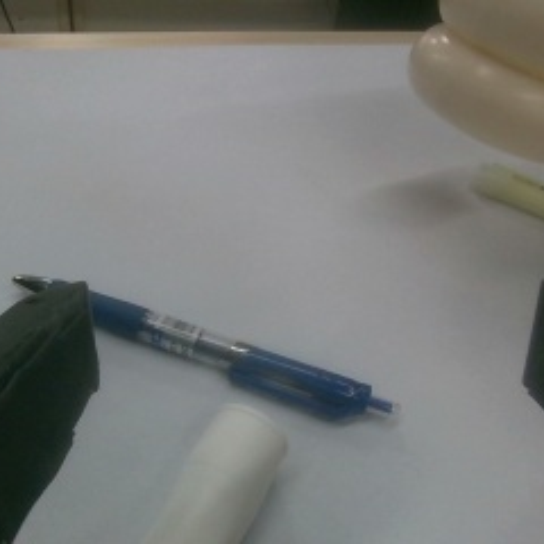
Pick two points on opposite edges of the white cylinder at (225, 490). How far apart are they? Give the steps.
Real span ~ 2.3 cm
Opposite edges: (184, 468), (260, 509)
Apparent span = sqrt((260 - 184)**2 + (509 - 468)**2) = 86 px
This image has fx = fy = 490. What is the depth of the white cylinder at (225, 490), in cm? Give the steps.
Distance from the camera = focal length * real span / apparent span = 490 * 2.3 / 86 = 13.1 cm
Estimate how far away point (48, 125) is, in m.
0.290
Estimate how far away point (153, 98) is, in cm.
33.9
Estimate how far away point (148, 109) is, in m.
0.325
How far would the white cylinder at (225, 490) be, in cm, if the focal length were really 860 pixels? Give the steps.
Distance from the camera = focal length * real span / apparent span = 860 * 2.3 / 86 = 23.0 cm
